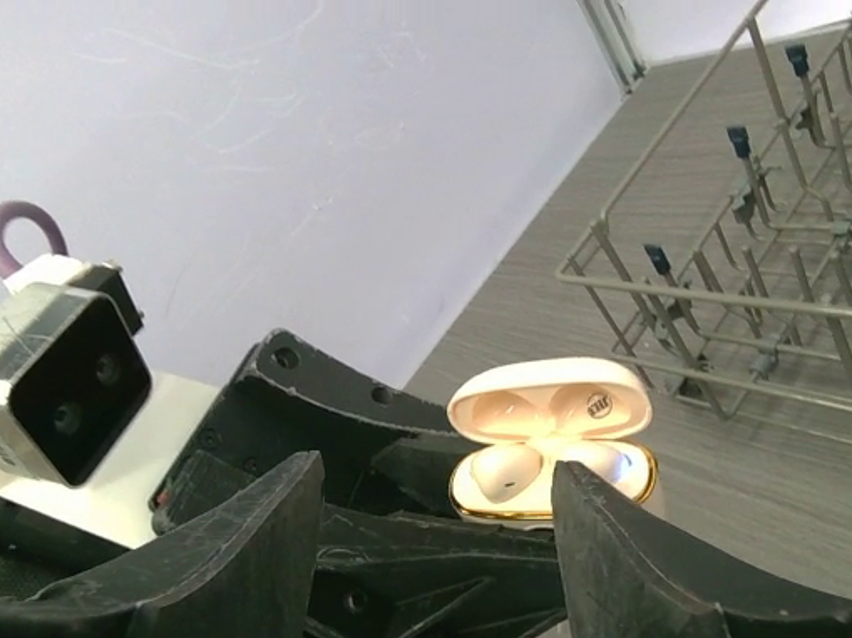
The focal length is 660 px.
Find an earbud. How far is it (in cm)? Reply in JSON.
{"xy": [504, 469], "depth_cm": 16.3}
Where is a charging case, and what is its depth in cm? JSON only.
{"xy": [549, 406], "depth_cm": 16.3}
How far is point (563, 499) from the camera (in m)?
0.136
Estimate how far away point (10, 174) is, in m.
0.508
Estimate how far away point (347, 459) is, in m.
0.207
